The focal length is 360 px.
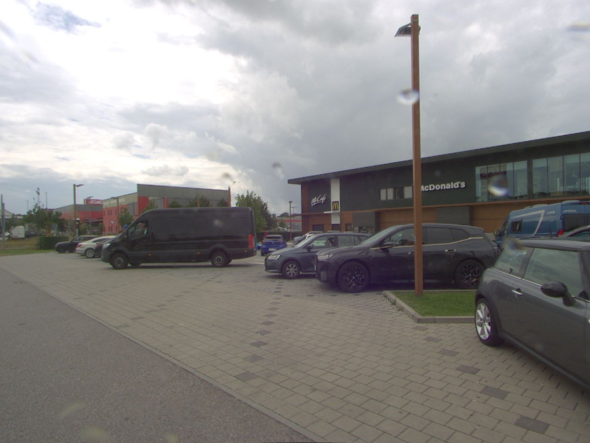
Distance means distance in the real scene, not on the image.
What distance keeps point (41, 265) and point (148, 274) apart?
333 inches

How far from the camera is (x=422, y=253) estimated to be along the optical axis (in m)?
7.71

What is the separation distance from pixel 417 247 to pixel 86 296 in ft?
26.3

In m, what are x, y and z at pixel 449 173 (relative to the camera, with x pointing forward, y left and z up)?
(40.36, -17.35, 5.17)

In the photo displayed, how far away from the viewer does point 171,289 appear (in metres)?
9.96

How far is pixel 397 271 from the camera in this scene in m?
8.93

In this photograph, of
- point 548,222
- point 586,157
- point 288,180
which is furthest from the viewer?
point 288,180

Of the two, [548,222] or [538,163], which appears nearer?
[548,222]

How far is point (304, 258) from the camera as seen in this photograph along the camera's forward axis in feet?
38.4

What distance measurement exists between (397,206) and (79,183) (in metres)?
34.8

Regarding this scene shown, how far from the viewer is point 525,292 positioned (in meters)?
3.85

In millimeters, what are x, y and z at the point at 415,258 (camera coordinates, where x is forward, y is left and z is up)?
(8176, -2749, -808)

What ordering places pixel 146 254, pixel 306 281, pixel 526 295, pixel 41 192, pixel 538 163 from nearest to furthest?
pixel 526 295 → pixel 306 281 → pixel 146 254 → pixel 538 163 → pixel 41 192

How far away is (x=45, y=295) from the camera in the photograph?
9202 mm

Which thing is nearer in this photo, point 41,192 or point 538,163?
point 538,163

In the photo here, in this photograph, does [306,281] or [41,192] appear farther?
[41,192]

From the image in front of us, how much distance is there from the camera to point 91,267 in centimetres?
1661

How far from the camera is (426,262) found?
29.4 ft

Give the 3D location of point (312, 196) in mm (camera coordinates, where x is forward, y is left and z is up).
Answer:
(55821, -2790, 3731)

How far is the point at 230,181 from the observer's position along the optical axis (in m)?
32.1

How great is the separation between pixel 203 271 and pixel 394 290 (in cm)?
817

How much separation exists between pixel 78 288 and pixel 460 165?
38.7 metres

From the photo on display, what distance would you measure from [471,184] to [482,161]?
8.35 feet
